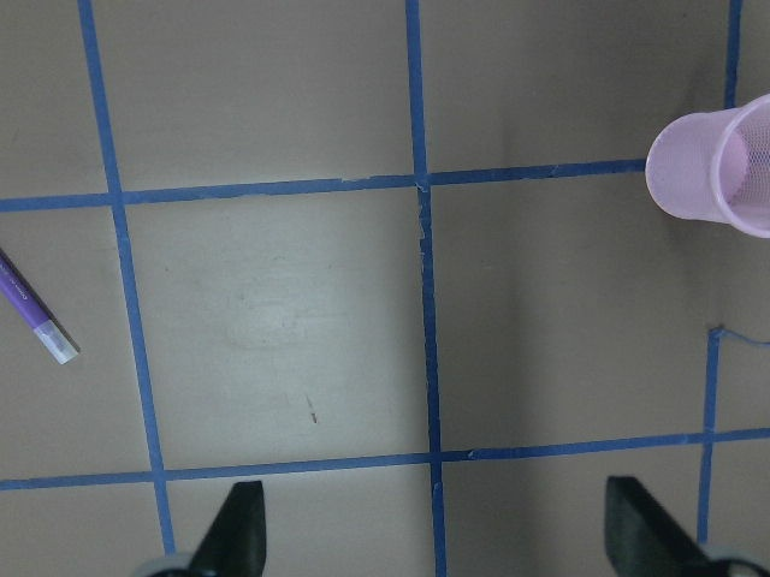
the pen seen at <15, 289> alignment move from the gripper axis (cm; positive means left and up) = [+31, +3]
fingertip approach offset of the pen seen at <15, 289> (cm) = 29
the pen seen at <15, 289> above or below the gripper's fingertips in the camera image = above
